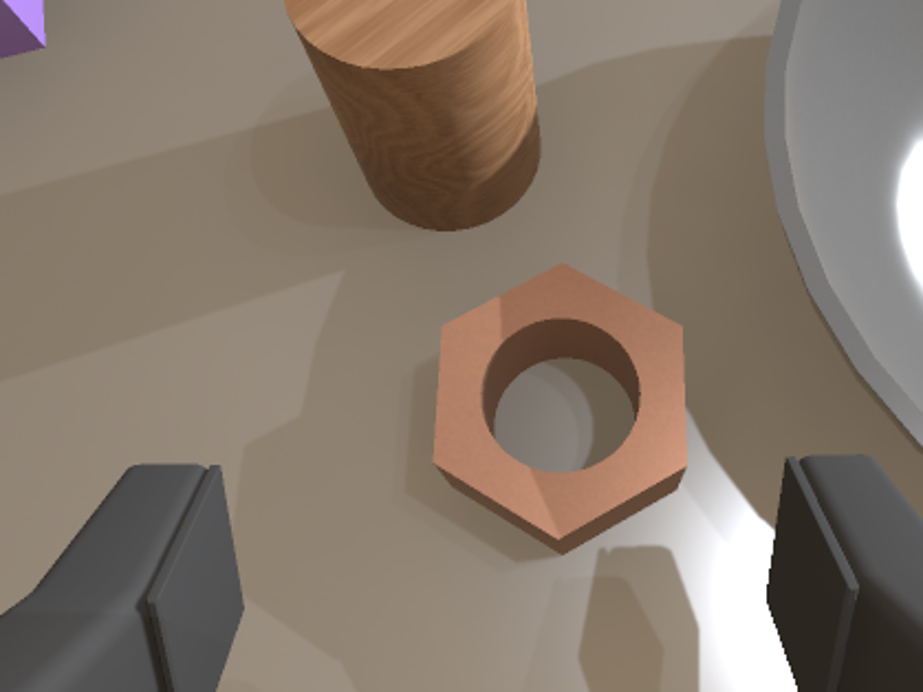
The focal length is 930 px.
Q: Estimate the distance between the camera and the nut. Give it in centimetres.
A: 15.5 centimetres
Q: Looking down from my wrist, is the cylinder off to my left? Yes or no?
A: yes
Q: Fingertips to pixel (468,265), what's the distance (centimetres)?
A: 7.8 centimetres
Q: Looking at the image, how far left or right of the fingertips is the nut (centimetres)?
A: right by 0.7 centimetres
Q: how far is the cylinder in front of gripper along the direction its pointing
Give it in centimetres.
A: 5.0 centimetres
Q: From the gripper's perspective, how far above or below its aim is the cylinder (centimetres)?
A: up by 4.5 centimetres
